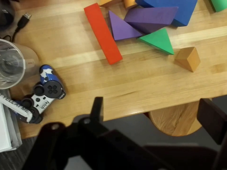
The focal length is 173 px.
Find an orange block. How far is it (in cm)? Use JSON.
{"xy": [188, 59], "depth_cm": 43.2}
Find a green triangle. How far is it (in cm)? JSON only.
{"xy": [160, 40], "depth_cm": 44.8}
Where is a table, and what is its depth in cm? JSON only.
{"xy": [133, 82], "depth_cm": 49.7}
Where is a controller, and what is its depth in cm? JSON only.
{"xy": [41, 100], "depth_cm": 43.5}
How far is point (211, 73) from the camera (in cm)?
52.2
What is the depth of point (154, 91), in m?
0.51
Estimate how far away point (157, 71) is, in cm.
50.0
